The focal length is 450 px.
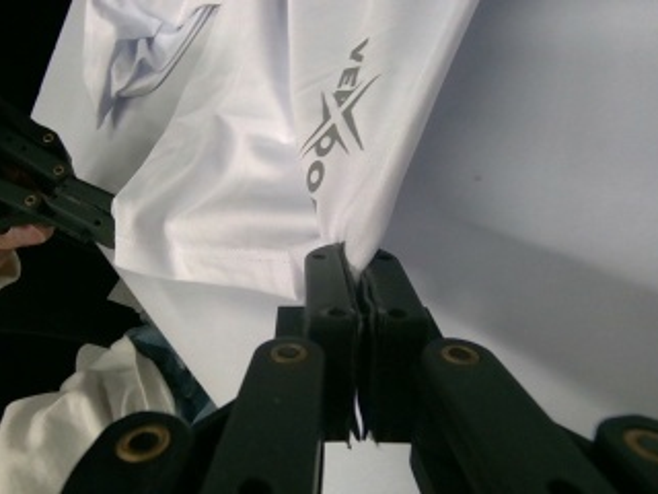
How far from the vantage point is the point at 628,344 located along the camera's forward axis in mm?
99

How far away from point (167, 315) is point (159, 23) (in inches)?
8.35

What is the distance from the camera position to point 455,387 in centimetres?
6.2

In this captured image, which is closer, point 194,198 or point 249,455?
point 249,455

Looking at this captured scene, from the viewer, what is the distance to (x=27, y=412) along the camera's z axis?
32.7cm

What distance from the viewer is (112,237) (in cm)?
20.9

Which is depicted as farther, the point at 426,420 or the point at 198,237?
the point at 198,237

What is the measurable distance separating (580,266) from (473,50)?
0.073 meters

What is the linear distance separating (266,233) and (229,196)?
27 mm

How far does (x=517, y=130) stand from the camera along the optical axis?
12.5 cm

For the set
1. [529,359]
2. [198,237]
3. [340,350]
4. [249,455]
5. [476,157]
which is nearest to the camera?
[249,455]

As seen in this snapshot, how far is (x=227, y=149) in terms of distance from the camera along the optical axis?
20.1 cm

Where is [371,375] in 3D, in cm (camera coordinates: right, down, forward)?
(0.7, 2.2, 7.8)

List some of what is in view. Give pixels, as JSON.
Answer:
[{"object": "printed logo", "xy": [334, 118]}]

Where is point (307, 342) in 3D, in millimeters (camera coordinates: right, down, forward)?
(-4, 16, 73)

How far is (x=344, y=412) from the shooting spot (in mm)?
79

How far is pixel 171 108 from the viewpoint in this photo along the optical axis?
278 millimetres

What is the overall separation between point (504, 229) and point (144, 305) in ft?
0.682
